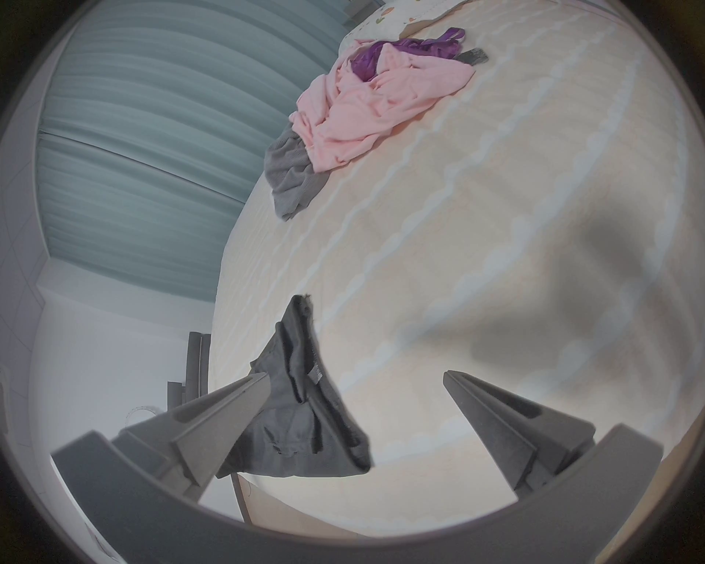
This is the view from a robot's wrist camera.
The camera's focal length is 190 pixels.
closer to camera: the point at (242, 304) or the point at (208, 299)? the point at (242, 304)
closer to camera: the point at (424, 243) or the point at (283, 231)? the point at (424, 243)
closer to camera: the point at (411, 125) or the point at (263, 442)? the point at (411, 125)
What's the length of the vector from the point at (411, 125) to the point at (283, 231)? approximately 30.8 cm
Give me the depth of the point at (521, 224). approximately 9.8 cm
Distance between the point at (242, 304) and the point at (263, 442) please approximately 36.5 cm
The point at (208, 299) from the point at (424, 243), distance? approximately 289.0 cm
